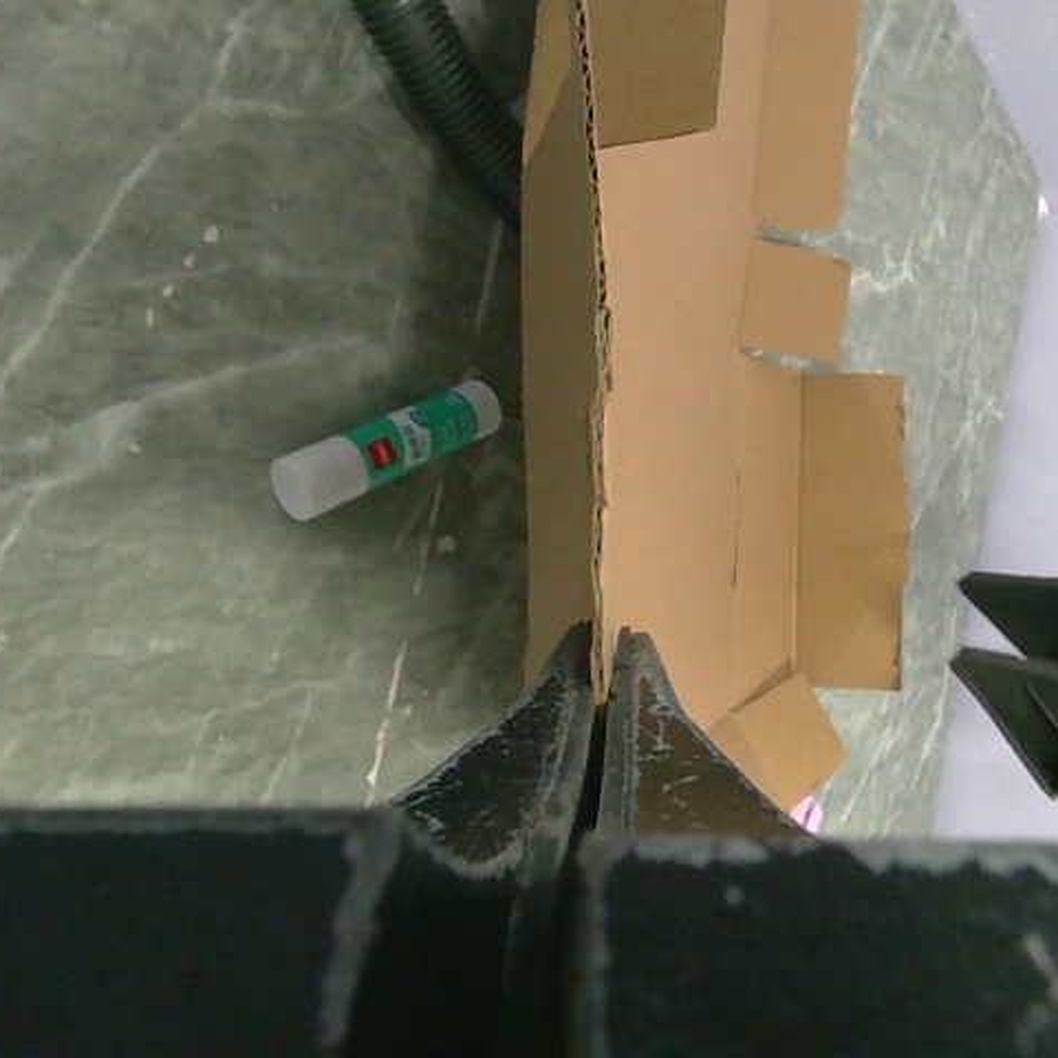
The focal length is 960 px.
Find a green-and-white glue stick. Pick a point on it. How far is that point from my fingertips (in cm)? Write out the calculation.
Where the fingertips would meet: at (615, 647), depth ≈ 14.9 cm
Green-and-white glue stick: at (373, 452), depth ≈ 29.4 cm
Ahead = object depth − fingertip depth = 29.4 − 14.9 = 14.5 cm
Right of the fingertips ≈ -8.1 cm
Down from the fingertips ≈ -4.3 cm
Distance = √(ahead² + right² + down²) = √(14.5² + (-8.1)² + (-4.3)²) = 17.2 cm
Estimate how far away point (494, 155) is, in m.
0.33
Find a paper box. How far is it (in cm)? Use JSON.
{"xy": [717, 490], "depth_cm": 43.7}
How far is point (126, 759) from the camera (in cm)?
26.1
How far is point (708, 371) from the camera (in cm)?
42.4
